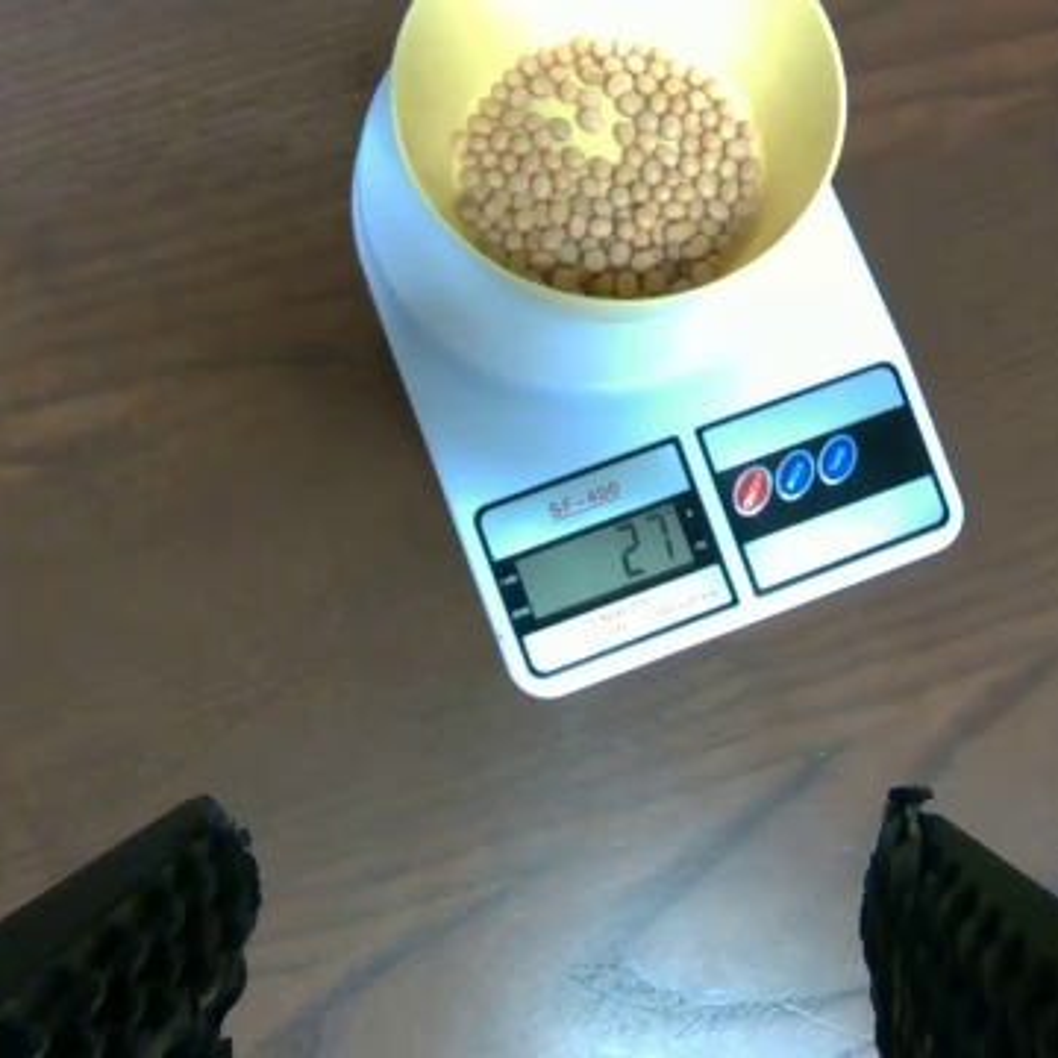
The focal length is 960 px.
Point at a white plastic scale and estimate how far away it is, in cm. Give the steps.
Location: (689, 456)
Edge pixels: (414, 412), (857, 245)
Size in pixels = √((857 − 414)² + (412 − 245)²) = 473 px
Real size ≈ 15.1 cm
Distance = focal length × real size ÷ size in pixels = 960 × 15.1 ÷ 473 = 30.6 cm
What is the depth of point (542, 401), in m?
0.294
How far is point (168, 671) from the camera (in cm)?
30.3
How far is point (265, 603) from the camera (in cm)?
30.7
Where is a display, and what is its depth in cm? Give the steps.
Location: (630, 553)
Edge pixels: (527, 589), (684, 532)
Size in pixels = √((684 − 527)² + (589 − 532)²) = 167 px
Real size ≈ 5.1 cm
Distance = focal length × real size ÷ size in pixels = 960 × 5.1 ÷ 167 = 29.3 cm
